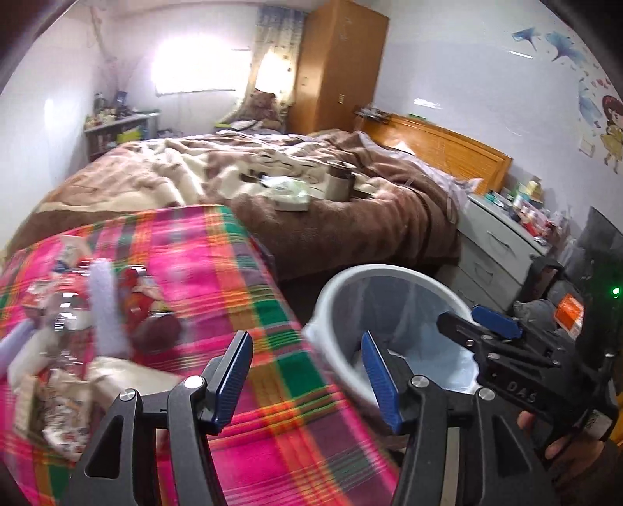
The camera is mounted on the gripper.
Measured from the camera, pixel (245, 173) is seventy-five centimetres away.
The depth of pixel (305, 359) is twenty-two centimetres.
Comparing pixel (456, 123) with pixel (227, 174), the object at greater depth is pixel (456, 123).
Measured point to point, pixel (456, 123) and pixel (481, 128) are twenty centimetres apart.
